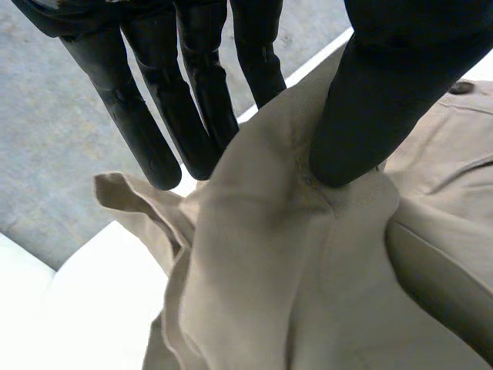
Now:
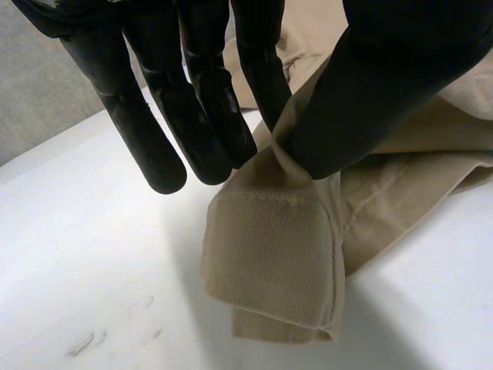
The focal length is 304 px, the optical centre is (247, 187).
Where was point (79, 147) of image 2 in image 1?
[126, 238]
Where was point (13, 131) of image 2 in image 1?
[71, 230]
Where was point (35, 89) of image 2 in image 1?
[85, 192]
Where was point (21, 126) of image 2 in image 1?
[77, 225]
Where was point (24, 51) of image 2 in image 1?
[73, 164]
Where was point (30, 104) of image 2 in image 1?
[82, 205]
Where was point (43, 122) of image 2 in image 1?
[94, 218]
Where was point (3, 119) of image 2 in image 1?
[63, 222]
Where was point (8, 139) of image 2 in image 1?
[68, 238]
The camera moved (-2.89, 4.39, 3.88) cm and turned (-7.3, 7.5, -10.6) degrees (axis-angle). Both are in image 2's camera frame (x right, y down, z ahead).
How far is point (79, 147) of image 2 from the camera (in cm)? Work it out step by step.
Match in image 1: (126, 238)
Lens distortion: small
Without the rotation = (126, 238) rotated by (7.3, -7.5, 10.6) degrees = (74, 173)
Parallax in y = 173 − 147 = 26 px
Pixels from centre = 173 − 187 = -14 px
Depth = (focal length × move down − pixels from centre × move ahead) ÷ parallax = (304 × 4.39 − (-14) × 3.88) ÷ 26 = (1334.56 − (-54.32)) ÷ 26 = 1388.88 ÷ 26 = 53.4 cm
